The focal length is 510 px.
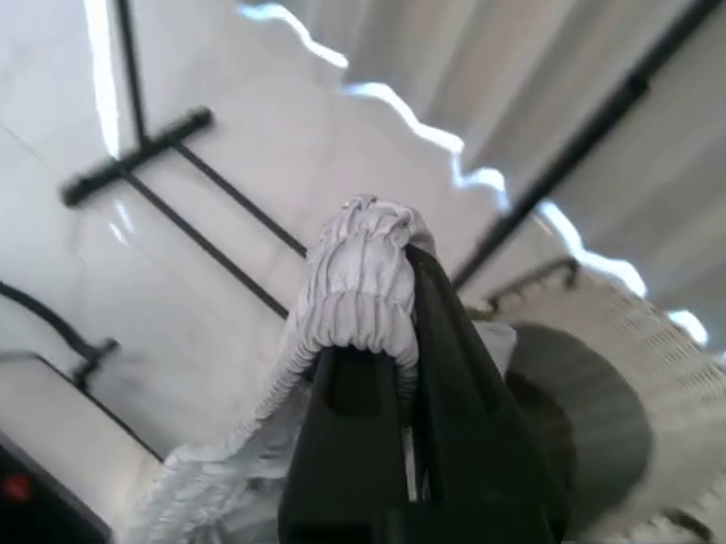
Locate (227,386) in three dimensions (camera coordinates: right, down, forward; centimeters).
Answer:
(-25.8, 21.7, 94.9)

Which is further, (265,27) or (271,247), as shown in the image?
(265,27)

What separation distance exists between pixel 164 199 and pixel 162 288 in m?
0.22

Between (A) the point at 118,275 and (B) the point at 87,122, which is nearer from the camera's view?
(A) the point at 118,275

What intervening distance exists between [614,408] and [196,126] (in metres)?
1.07

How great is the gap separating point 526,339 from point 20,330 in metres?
0.90

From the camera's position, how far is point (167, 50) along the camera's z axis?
1.33 m

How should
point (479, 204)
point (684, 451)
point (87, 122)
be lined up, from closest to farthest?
point (684, 451) < point (87, 122) < point (479, 204)

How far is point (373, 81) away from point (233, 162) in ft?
1.62

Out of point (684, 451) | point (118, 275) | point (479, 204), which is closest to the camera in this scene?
point (684, 451)

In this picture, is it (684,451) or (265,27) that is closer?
(684,451)

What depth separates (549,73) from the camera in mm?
1113

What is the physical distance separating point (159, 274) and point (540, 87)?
0.93m

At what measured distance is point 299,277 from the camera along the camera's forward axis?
111.0 centimetres

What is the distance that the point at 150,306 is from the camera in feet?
3.22

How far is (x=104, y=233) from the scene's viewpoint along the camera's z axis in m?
1.03

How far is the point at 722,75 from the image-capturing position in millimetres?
945

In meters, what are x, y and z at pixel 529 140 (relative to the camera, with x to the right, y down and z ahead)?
(0.411, -0.326, 1.257)

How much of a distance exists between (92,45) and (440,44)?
89.3 centimetres

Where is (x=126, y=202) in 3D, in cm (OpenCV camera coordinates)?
(-51.5, -15.1, 107.5)

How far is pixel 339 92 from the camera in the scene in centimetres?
143.1

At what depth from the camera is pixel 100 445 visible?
0.61 metres

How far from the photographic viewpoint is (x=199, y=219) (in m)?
1.10
